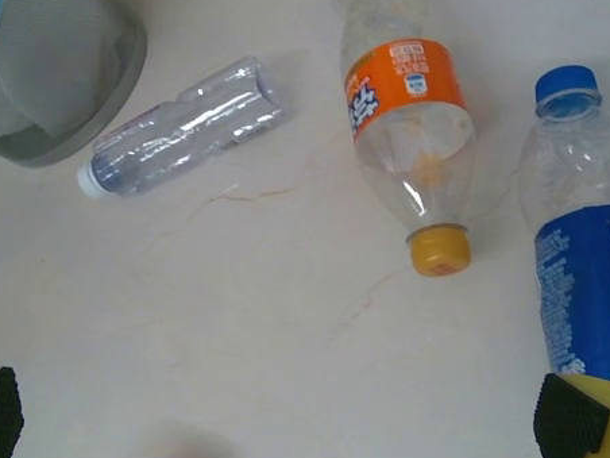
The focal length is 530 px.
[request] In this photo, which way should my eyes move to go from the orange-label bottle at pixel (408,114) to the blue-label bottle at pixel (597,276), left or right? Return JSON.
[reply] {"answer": "right"}
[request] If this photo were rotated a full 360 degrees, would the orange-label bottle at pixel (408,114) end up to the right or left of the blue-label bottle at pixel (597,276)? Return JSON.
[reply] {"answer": "left"}
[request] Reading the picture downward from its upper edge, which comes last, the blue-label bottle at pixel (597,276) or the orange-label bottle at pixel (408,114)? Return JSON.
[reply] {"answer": "the blue-label bottle"}
